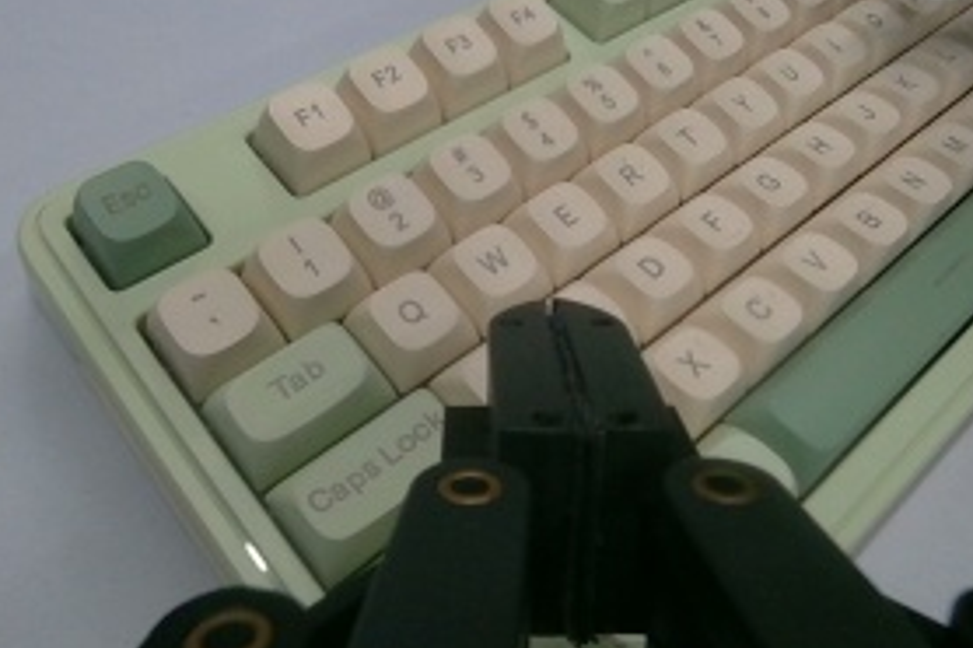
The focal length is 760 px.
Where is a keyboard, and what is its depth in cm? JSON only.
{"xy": [719, 138], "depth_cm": 16.6}
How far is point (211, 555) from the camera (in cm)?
12.3
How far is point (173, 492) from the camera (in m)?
0.122
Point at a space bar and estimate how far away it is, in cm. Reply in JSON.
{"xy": [810, 408], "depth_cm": 13.3}
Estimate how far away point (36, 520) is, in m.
0.139
